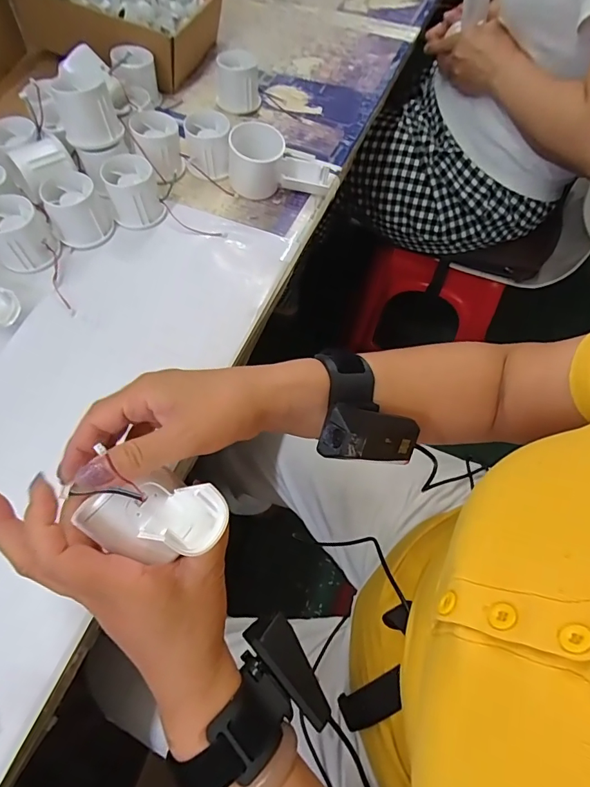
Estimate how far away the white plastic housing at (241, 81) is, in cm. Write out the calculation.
Edges: (237, 48), (239, 115)
True size ~ 8.6 cm
Size in pixels = sqrt((239 - 237)**2 + (115 - 48)**2) = 67 px
Focal length ~ 430 px
Distance = focal length * true size / size in pixels = 430 * 8.6 / 67 = 55.2 cm
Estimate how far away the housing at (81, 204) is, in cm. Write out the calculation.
Edges: (57, 174), (96, 246)
True size ~ 8.5 cm
Size in pixels = sqrt((96 - 57)**2 + (246 - 174)**2) = 82 px
Distance = focal length * true size / size in pixels = 430 * 8.5 / 82 = 44.6 cm
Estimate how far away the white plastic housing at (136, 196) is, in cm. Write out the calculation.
Edges: (120, 154), (146, 228)
True size ~ 8.4 cm
Size in pixels = sqrt((146 - 120)**2 + (228 - 154)**2) = 78 px
Distance = focal length * true size / size in pixels = 430 * 8.4 / 78 = 46.3 cm
